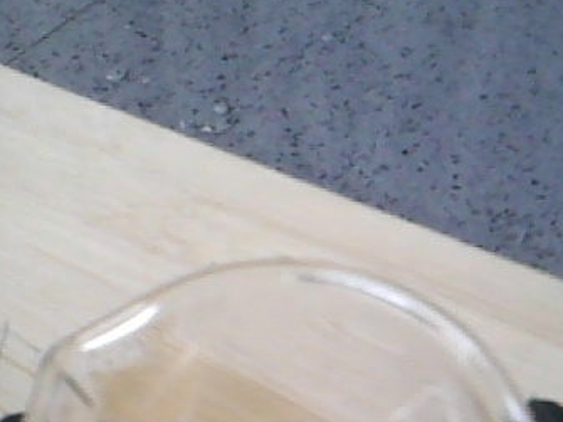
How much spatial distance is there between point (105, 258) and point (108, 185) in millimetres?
23

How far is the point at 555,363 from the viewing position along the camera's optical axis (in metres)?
0.15

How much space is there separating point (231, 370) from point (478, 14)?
17.9cm

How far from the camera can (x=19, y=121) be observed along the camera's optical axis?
0.21 metres

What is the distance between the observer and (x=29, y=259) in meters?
0.17

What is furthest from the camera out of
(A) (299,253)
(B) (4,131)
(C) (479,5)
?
(C) (479,5)

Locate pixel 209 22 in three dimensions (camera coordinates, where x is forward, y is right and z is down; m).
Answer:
(0.276, -0.024, -0.062)

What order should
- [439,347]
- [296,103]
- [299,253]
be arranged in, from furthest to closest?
[296,103], [299,253], [439,347]

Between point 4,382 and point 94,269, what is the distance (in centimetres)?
3.0

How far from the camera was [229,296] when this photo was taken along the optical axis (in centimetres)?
14.6

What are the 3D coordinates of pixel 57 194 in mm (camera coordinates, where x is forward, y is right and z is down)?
(188, -51, -4)

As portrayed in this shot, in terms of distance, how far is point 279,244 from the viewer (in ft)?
0.58

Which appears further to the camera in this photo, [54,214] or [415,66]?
[415,66]

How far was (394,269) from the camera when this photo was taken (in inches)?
6.71

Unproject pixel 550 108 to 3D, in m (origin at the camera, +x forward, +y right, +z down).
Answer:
(0.240, 0.078, -0.030)

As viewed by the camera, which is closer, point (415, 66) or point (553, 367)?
point (553, 367)

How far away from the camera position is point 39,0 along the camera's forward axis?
28.5 cm

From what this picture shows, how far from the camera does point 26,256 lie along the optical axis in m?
0.17

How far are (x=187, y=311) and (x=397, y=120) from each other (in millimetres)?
113

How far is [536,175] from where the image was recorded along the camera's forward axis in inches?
8.62

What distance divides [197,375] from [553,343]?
0.224 feet

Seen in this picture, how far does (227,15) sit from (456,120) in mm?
89

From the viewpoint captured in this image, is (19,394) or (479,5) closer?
(19,394)
